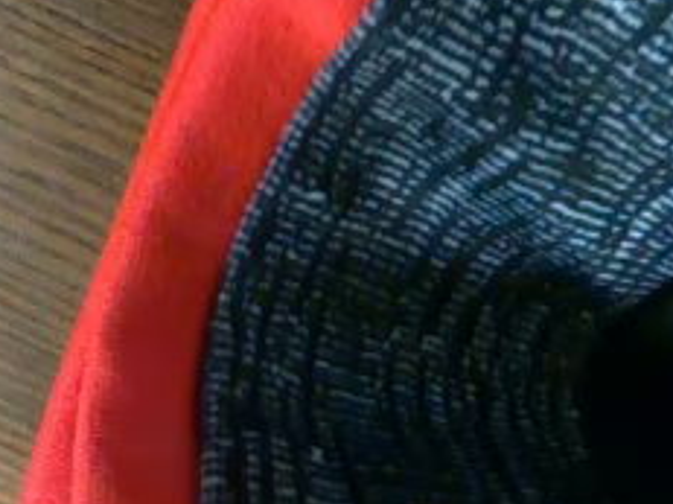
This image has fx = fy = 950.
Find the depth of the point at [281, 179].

75 millimetres

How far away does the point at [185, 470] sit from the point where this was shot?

71 millimetres

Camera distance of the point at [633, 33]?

76 millimetres

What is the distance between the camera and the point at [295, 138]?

74 millimetres

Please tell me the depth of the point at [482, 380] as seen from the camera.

89 millimetres

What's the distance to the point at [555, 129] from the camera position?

80 millimetres

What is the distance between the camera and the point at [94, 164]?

91 millimetres

